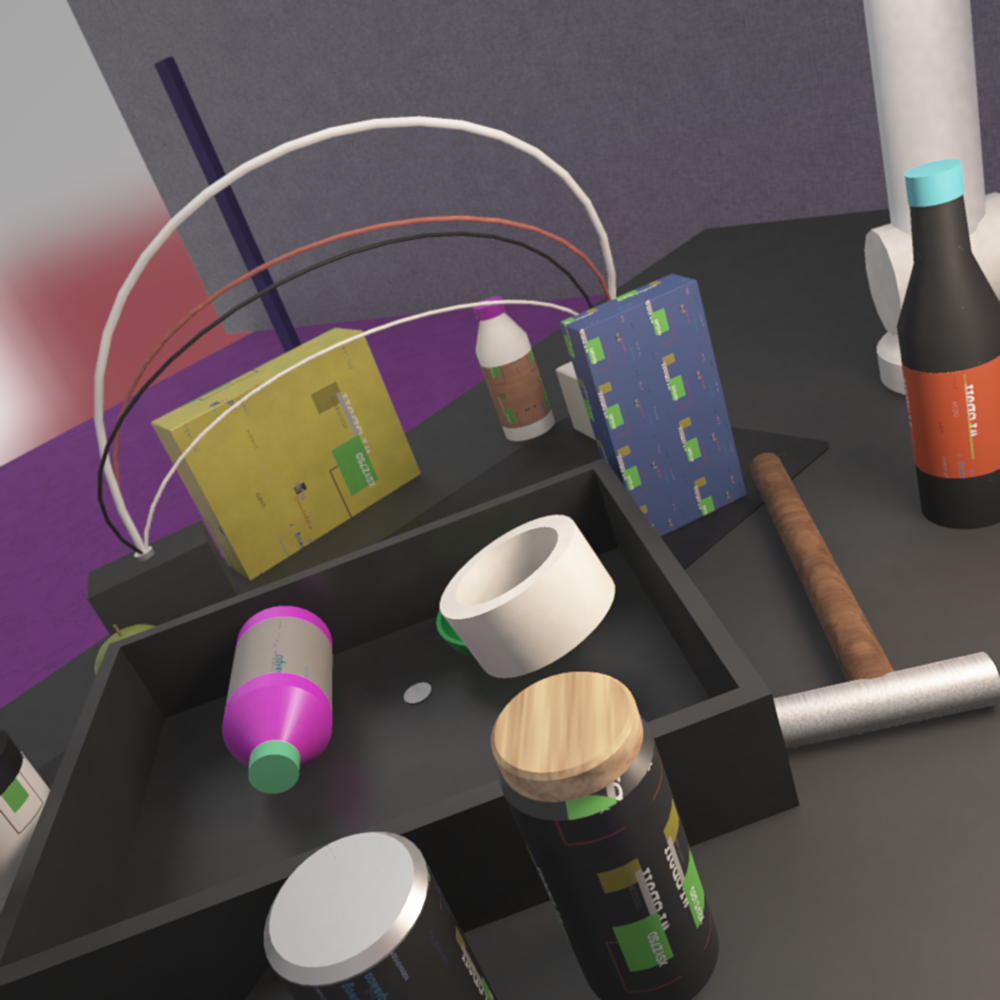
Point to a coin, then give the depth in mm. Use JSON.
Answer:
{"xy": [418, 693], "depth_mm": 638}

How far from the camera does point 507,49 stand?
344.9 cm

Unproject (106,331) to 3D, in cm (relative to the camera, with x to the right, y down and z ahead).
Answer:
(-30.9, -13.2, 72.4)

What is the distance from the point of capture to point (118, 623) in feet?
2.556

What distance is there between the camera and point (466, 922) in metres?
0.459

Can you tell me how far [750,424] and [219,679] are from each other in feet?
1.661

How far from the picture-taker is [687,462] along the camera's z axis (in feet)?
2.311

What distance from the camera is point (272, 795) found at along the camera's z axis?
0.597 m

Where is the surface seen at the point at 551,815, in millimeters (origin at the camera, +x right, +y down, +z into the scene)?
(19, 117, 341)

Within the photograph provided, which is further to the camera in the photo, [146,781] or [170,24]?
[170,24]

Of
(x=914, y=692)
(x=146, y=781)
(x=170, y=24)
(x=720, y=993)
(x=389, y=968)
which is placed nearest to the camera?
(x=389, y=968)

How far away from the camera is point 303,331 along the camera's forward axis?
16.360 feet

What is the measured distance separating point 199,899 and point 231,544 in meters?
0.475

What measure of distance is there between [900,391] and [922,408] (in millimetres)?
220

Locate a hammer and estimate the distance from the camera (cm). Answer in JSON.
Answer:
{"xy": [856, 643], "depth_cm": 51.3}

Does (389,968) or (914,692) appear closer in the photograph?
(389,968)

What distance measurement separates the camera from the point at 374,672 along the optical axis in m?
0.681

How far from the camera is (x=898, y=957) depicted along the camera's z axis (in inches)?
15.14

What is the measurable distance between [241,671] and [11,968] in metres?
0.215
